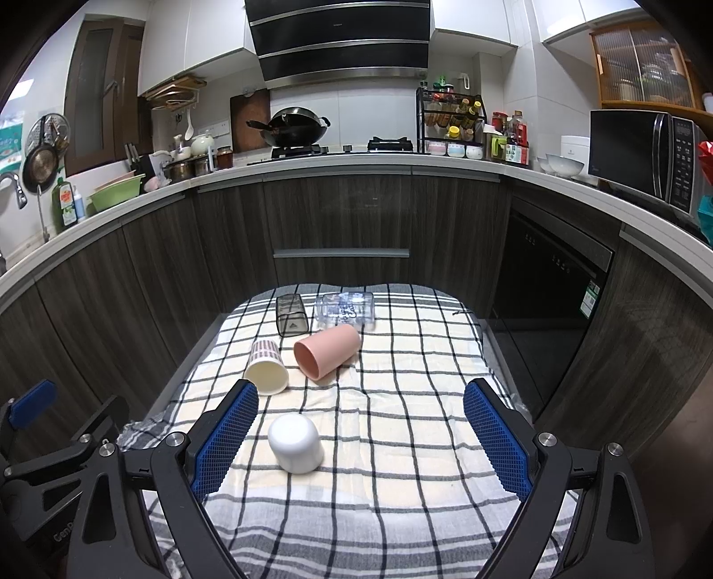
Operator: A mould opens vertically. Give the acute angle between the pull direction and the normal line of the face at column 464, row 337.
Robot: Around 0 deg
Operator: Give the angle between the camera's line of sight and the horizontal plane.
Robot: Around 28 deg
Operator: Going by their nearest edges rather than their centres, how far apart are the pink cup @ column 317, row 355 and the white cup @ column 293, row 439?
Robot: Around 115 millimeters
